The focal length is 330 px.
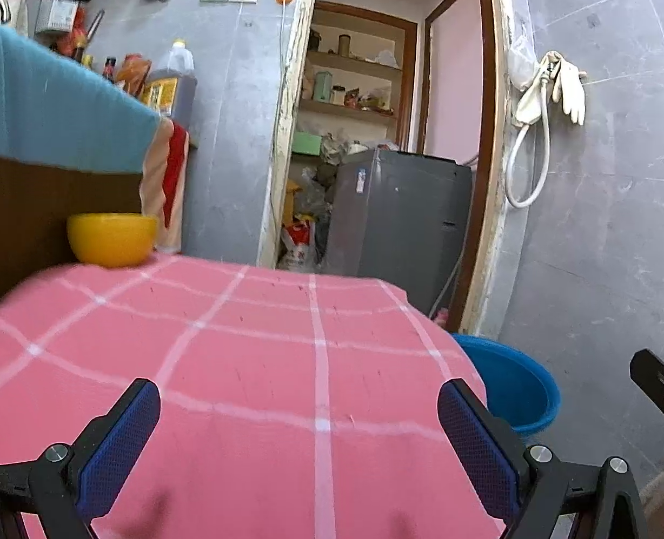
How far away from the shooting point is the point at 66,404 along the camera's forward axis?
0.427ft

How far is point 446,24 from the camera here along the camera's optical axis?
1.524m

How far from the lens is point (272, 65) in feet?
2.499

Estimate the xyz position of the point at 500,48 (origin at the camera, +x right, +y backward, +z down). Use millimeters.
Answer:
(620, -869, -783)

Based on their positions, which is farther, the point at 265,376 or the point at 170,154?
the point at 170,154

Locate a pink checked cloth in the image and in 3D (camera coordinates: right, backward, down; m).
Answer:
(239, 382), at (-0.058, -0.196, 0.072)

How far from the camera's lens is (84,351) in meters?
0.177

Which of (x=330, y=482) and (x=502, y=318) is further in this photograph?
(x=502, y=318)

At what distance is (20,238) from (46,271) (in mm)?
64

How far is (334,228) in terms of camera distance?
1627 mm

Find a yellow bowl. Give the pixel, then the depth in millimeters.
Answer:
[112,238], 328 millimeters

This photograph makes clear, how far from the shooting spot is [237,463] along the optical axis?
0.136 meters

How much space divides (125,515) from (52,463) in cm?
6.8

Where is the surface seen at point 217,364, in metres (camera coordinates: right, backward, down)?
(-0.077, -0.209, 0.064)

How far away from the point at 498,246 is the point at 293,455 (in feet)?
3.374

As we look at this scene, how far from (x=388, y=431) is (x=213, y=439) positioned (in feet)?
0.329

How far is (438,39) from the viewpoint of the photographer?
1661 mm

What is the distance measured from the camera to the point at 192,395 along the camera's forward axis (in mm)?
174

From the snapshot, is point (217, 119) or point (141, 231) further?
point (217, 119)
